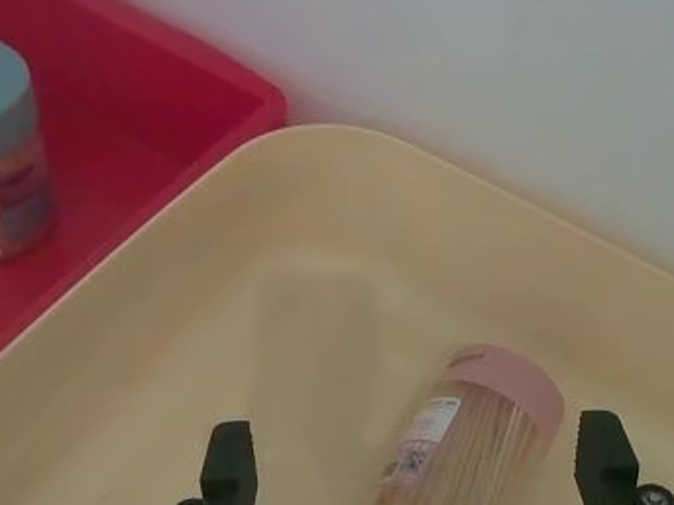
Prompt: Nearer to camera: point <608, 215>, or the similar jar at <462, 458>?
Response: the similar jar at <462, 458>

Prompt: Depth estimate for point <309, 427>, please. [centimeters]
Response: 30.6 cm

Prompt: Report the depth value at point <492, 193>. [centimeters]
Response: 29.6 cm

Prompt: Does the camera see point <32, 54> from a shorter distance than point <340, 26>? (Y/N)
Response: N

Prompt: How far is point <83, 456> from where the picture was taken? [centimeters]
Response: 28.3 cm

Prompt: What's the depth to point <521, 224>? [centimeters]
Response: 29.8 cm

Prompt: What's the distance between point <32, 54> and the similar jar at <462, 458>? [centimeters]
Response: 27.6 cm

